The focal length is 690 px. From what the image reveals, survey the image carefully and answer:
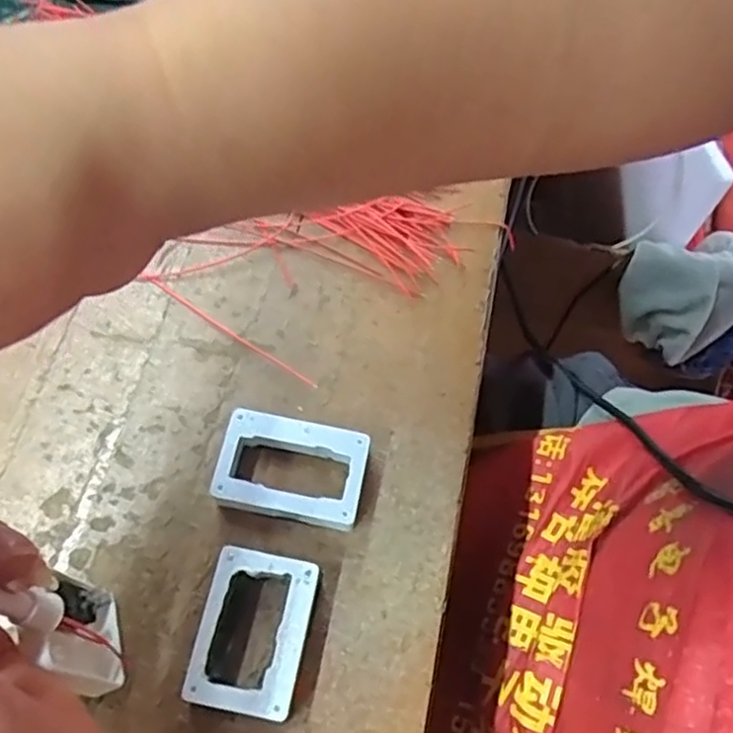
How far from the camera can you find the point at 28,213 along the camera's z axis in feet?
0.388

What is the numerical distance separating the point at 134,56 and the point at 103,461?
20.7cm

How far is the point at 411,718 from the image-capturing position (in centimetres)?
26.5

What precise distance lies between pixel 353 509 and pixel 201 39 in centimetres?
19.2

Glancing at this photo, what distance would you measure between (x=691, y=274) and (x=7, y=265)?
0.683m

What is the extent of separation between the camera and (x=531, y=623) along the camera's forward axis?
14.38 inches

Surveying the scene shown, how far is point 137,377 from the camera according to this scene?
12.42 inches

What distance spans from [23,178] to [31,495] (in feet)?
0.695

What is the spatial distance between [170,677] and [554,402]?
278 millimetres

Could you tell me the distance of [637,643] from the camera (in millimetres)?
295

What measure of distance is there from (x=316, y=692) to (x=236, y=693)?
0.032m

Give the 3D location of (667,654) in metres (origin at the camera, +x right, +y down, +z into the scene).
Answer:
(0.121, 0.116, 0.278)

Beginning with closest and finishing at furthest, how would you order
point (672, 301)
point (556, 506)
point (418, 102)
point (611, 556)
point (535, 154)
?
point (418, 102)
point (535, 154)
point (611, 556)
point (556, 506)
point (672, 301)

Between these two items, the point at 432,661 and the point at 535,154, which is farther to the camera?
the point at 432,661

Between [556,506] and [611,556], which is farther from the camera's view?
[556,506]

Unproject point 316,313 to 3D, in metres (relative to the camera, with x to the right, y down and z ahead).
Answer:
(-0.024, -0.026, 0.335)

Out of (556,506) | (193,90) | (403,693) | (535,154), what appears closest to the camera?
(193,90)

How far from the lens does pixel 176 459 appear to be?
302 millimetres

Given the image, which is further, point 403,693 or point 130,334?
point 130,334

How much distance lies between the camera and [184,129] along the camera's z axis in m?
0.138

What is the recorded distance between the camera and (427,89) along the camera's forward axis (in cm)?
16.5

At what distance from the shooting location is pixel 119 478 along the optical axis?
297 mm

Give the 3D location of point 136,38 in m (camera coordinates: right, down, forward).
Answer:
(-0.045, -0.064, 0.135)
